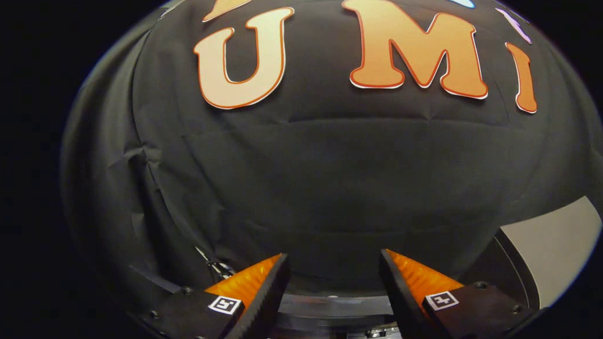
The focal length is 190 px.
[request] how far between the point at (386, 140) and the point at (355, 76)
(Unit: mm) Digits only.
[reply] 192
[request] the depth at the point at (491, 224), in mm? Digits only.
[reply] 408
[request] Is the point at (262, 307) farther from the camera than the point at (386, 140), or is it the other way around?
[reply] point at (386, 140)
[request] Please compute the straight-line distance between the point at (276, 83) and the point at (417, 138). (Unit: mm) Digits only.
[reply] 383
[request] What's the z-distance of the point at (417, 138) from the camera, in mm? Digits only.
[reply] 397
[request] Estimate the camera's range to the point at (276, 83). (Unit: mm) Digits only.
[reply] 433
